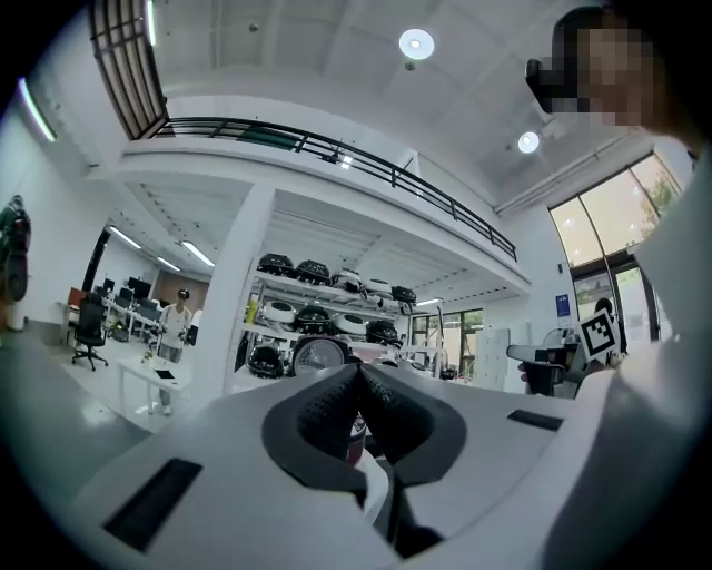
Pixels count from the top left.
The distance between the lens and the point at (394, 272) is 366 cm.
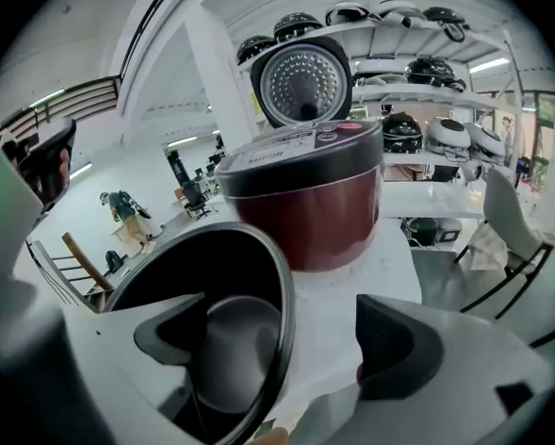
The distance between the lens and the point at (243, 156) is 15 cm.
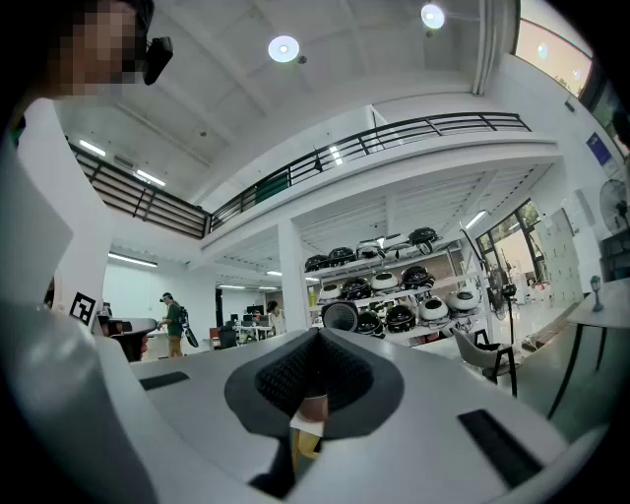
The distance between the lens and the point at (267, 216) is 224 cm.
